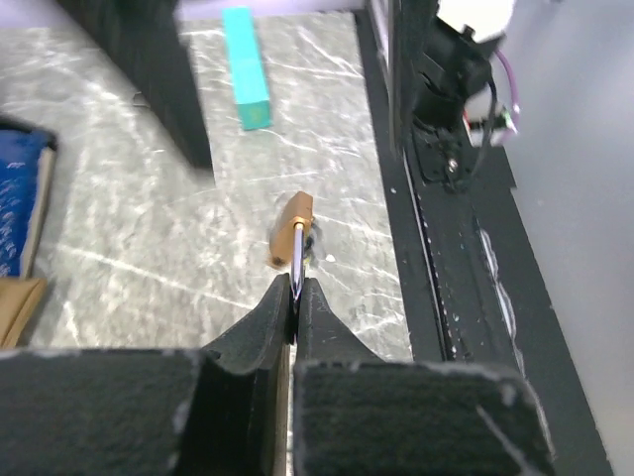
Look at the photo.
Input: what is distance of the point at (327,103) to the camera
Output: Approximately 0.531 metres
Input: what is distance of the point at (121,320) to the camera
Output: Approximately 0.401 metres
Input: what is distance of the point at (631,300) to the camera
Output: Approximately 0.407 metres
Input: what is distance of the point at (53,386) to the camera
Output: Approximately 0.033 metres
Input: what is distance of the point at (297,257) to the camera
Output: Approximately 0.153 metres
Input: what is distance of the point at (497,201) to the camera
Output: Approximately 0.458 metres
